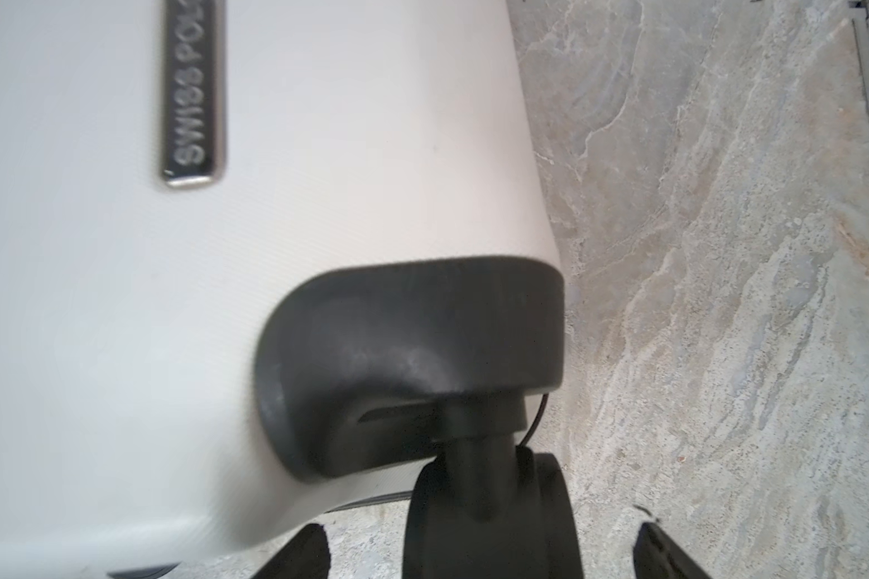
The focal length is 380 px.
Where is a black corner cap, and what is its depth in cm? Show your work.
Position in the image: (380, 341)
Opposite edges: (255, 387), (563, 336)
Size in the image = √((563 − 255)² + (387 − 336)²) = 312 px
Actual size ≈ 6.9 cm
Distance from the camera = focal length × actual size / size in the image = 380 × 6.9 / 312 = 8.4 cm
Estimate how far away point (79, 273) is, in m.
0.086
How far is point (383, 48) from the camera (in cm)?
9.9
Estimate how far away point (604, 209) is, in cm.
31.2
